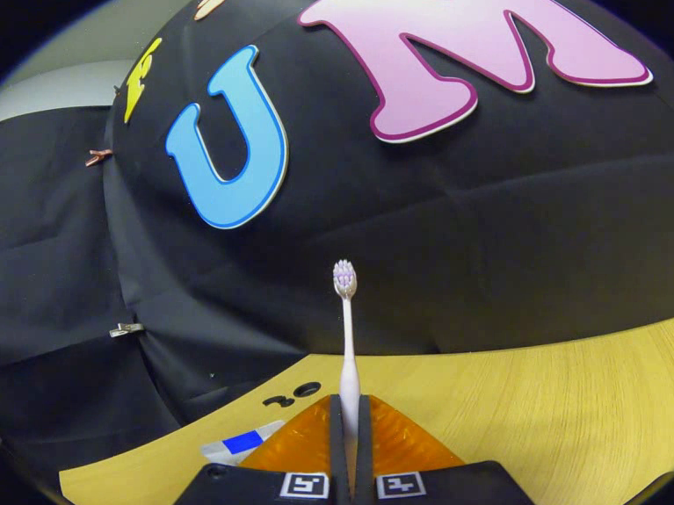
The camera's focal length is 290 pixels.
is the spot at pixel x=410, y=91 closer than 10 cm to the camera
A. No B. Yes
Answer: A. No
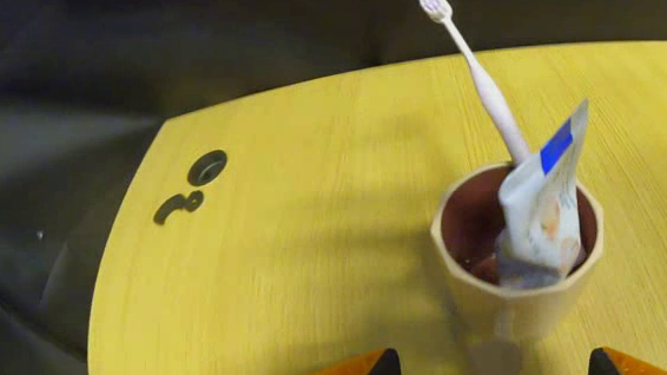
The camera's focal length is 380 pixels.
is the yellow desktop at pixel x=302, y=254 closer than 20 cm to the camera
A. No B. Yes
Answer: A. No
